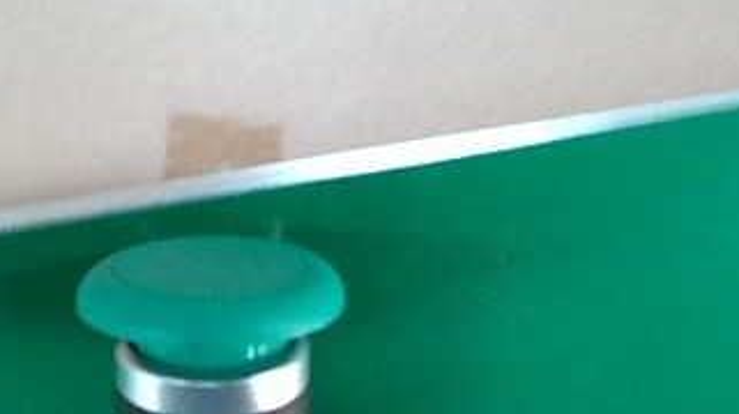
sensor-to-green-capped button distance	126 millimeters.
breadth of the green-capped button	39 millimeters.
